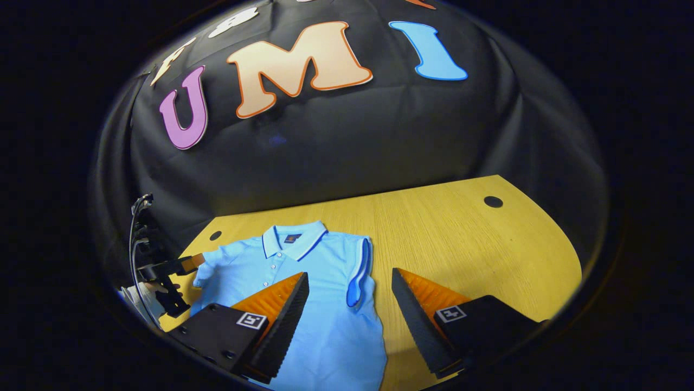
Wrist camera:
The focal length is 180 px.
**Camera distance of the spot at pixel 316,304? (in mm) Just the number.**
219

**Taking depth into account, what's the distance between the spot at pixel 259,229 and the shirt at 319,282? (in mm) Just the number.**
284

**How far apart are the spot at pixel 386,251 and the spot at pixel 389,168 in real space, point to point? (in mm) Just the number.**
252

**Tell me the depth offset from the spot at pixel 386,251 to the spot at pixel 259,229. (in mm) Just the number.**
150

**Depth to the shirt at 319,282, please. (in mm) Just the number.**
258

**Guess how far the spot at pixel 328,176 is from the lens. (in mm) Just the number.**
458

